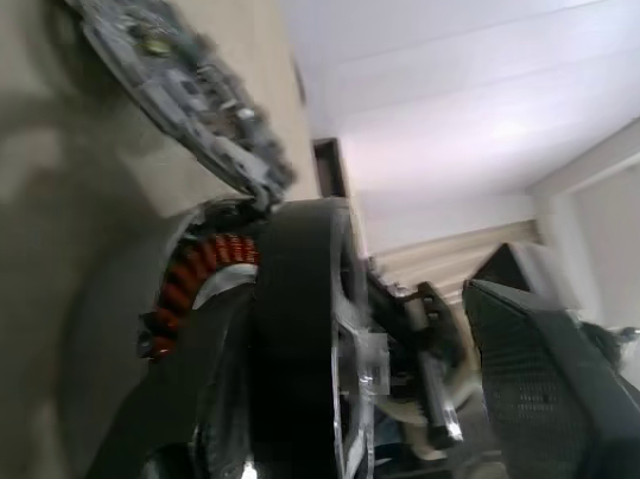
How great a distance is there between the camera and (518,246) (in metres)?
0.20

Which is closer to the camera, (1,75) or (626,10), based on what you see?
(1,75)

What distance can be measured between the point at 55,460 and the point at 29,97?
7.9 cm

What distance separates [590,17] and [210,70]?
1.13 meters

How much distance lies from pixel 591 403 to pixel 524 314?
0.02 m

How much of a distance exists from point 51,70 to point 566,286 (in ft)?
0.68

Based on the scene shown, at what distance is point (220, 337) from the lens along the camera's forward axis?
0.07m

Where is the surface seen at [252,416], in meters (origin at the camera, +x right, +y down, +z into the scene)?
(-0.012, 0.030, 0.079)

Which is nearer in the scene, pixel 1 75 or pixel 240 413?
pixel 240 413

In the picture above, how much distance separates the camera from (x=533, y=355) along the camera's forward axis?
7.3cm

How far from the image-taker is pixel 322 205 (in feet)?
0.36

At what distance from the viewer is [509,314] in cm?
8.0

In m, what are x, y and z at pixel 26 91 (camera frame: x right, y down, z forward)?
(-0.067, -0.034, 0.107)

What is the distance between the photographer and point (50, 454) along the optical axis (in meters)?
0.09

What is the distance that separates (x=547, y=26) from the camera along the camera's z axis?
1.01 metres

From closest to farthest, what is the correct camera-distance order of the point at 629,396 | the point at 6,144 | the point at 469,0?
the point at 629,396 < the point at 6,144 < the point at 469,0

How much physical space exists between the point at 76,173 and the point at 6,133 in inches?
0.80

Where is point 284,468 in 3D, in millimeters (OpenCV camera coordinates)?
(-6, 40, 79)

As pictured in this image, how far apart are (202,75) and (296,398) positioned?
0.414 feet

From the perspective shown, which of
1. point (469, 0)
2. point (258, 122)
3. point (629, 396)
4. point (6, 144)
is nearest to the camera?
point (629, 396)

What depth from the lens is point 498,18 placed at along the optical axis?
0.98 m

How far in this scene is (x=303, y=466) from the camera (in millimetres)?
78
